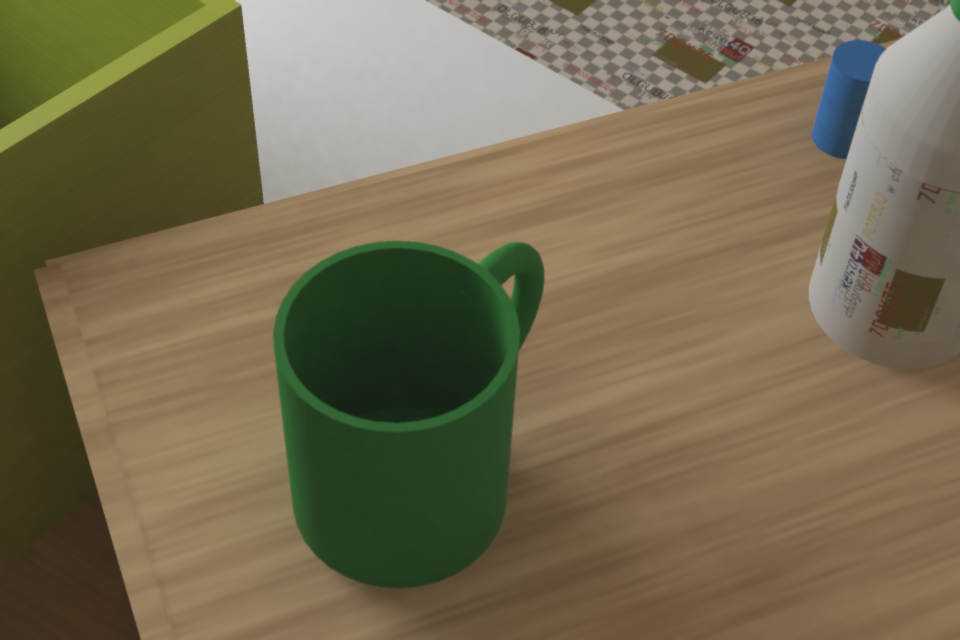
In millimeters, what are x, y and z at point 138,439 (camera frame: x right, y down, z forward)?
(-115, 40, 508)

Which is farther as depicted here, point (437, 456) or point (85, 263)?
point (85, 263)

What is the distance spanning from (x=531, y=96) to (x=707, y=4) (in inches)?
59.09

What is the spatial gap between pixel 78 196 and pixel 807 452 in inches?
11.52

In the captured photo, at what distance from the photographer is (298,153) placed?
861 mm

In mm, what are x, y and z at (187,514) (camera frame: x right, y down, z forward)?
(-95, 63, 490)

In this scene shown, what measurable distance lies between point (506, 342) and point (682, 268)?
0.465ft

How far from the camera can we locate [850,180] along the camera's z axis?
19.83 inches

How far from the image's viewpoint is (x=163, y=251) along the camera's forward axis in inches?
22.15

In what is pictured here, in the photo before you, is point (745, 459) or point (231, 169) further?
point (231, 169)

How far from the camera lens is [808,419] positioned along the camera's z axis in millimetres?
522

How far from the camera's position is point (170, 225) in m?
0.643

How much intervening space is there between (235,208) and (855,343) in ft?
0.929

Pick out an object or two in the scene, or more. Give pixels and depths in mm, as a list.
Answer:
- mug (401, 367): 498 mm

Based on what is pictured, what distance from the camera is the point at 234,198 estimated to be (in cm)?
66.8

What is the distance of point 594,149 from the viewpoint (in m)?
0.604

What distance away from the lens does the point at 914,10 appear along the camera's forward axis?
91.67 inches

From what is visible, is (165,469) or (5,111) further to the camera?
(5,111)
